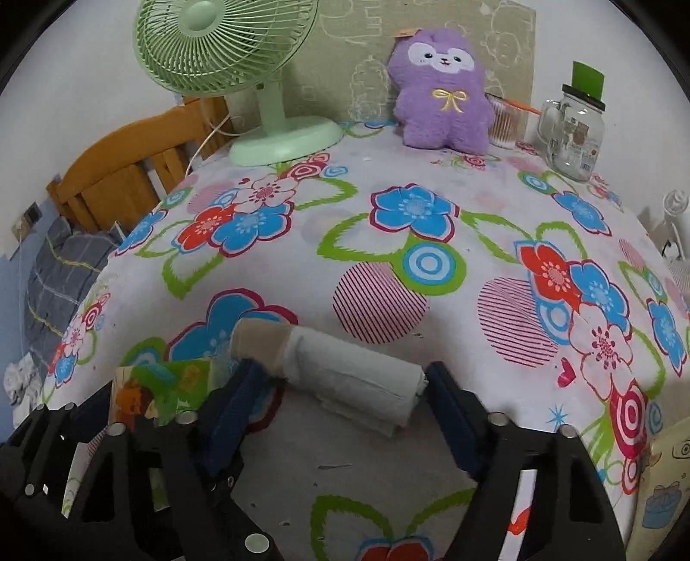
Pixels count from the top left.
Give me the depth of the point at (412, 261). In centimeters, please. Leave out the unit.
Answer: 16.8
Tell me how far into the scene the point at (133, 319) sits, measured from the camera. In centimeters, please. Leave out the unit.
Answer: 15.9
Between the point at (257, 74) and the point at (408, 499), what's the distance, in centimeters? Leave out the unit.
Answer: 35.8
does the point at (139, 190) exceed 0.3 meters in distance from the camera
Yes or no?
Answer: yes
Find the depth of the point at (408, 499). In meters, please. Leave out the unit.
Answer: 0.085
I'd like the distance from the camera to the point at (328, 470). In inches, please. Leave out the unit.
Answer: 3.8
